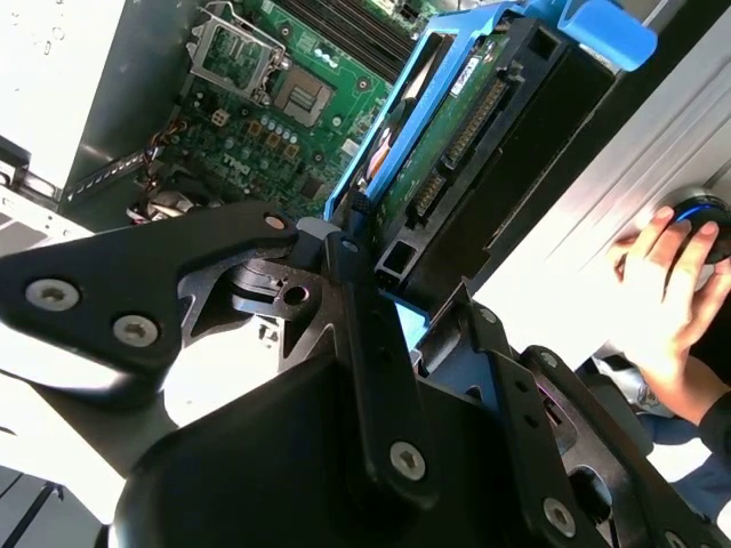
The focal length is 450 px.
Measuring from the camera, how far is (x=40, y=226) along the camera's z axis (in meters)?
0.28

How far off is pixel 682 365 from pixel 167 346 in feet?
1.94

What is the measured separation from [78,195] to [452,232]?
0.29 meters

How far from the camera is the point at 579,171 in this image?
255 mm

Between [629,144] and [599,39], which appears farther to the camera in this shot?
[629,144]

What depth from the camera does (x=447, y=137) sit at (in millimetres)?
118

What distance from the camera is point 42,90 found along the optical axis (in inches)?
10.07

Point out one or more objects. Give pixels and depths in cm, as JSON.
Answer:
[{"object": "disk", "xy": [463, 130], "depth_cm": 11.3}]

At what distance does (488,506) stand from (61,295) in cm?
7.5

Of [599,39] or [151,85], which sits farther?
[151,85]

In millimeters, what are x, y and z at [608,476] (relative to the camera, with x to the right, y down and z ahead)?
(51, 43, 94)

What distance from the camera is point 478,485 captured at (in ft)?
0.25

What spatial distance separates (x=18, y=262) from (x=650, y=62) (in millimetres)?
277

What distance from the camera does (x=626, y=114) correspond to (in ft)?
0.79

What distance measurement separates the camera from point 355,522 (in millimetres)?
61

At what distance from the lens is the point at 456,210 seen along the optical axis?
121 mm

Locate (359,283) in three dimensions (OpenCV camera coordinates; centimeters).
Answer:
(-0.1, 0.3, 10.4)

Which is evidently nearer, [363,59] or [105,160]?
[105,160]
